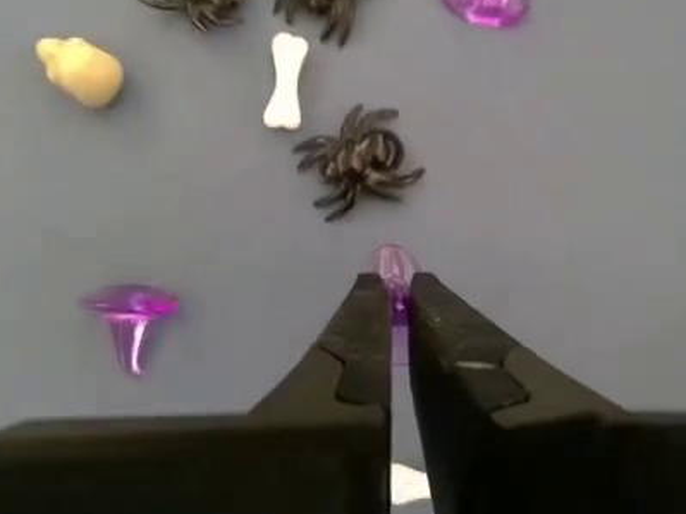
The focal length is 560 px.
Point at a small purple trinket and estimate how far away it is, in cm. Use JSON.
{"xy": [487, 0], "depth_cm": 15.0}
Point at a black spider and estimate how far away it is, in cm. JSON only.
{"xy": [356, 157], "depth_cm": 14.5}
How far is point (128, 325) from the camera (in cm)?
14.1
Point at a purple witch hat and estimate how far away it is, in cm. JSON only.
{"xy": [391, 253], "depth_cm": 14.5}
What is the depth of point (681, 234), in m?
0.146
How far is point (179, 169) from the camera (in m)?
0.148
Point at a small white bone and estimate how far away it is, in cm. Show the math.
Location: (287, 45)
Opposite edges: (281, 127), (291, 35)
Span in the image = √((291 − 281)² + (127 − 35)²) = 93 px
Physical span ≈ 2.5 cm
Depth = focal length × physical span ÷ span in the image = 560 × 2.5 ÷ 93 = 15.1 cm
